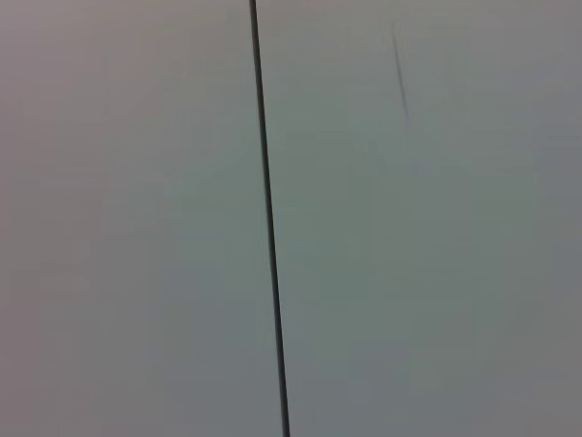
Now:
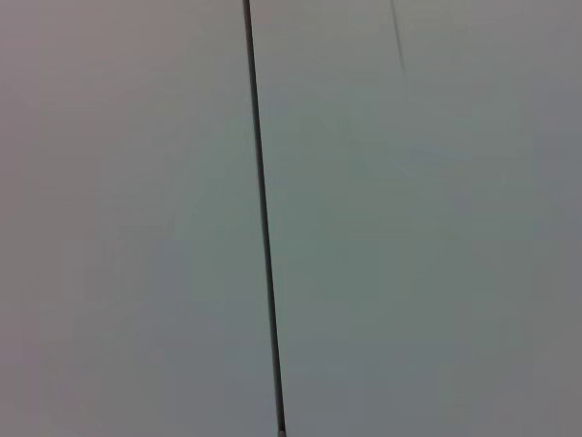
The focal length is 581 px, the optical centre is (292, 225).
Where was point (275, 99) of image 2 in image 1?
[283, 137]
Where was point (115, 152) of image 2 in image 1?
[128, 187]
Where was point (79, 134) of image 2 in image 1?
[93, 169]
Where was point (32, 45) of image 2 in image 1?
[49, 84]
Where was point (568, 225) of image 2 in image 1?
[567, 261]
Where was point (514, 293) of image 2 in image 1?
[515, 327]
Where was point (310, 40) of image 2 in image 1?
[317, 82]
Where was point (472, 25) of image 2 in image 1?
[472, 69]
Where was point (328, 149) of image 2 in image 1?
[334, 186]
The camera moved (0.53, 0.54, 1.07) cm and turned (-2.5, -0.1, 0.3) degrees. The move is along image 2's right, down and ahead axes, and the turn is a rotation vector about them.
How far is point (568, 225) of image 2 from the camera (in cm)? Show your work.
Same point in image 1: (567, 261)
Lens distortion: small
Without the rotation = (567, 261) rotated by (2.5, 0.1, -0.3) degrees = (568, 234)
Disparity in y = 234 - 225 = 9 px, too small to triangulate
Depth ≈ 33.1 cm
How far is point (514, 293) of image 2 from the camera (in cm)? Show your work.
Same point in image 1: (515, 327)
Lens distortion: small
Without the rotation = (515, 327) rotated by (2.5, 0.1, -0.3) degrees = (515, 300)
Disparity in y = 300 - 293 = 7 px, too small to triangulate
Depth ≈ 32.9 cm
